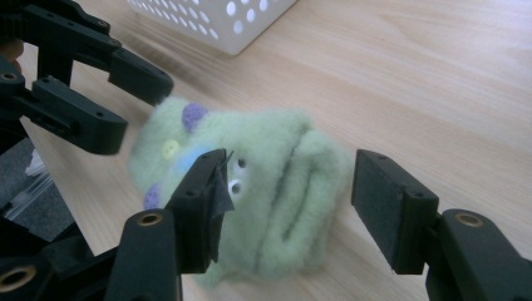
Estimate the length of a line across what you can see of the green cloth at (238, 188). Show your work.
Actual size ~ 7.9 cm
Opposite edges: (229, 274), (247, 112)
Apparent size = sqrt((247 - 229)**2 + (274 - 112)**2) = 163 px
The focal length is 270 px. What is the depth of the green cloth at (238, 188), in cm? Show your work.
Distance = focal length * actual size / apparent size = 270 * 7.9 / 163 = 13.1 cm
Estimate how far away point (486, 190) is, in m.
0.128
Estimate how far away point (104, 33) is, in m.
0.184
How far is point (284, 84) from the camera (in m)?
0.199
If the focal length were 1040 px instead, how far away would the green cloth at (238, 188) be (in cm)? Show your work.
Distance = focal length * actual size / apparent size = 1040 * 7.9 / 163 = 50.4 cm
